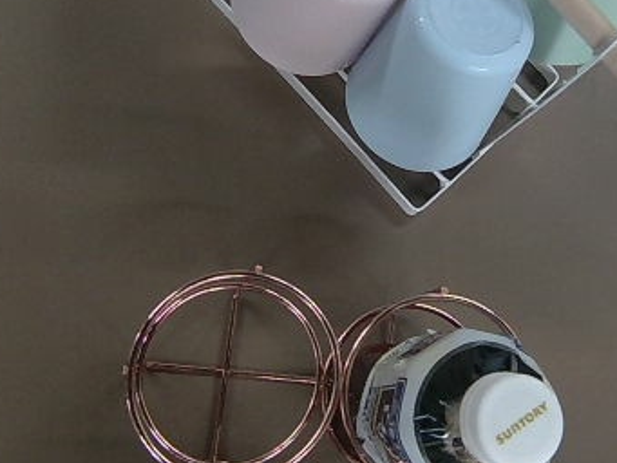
> At what distance from the camera does the point at (x=467, y=315) appear? Roughly is fine.
0.49 m
> Checking: how far is the point at (x=60, y=15) from my camera right now? Roughly is fine.
0.49 m
> Depth to the point at (x=344, y=324), please. Roughly is fine.
0.48 m
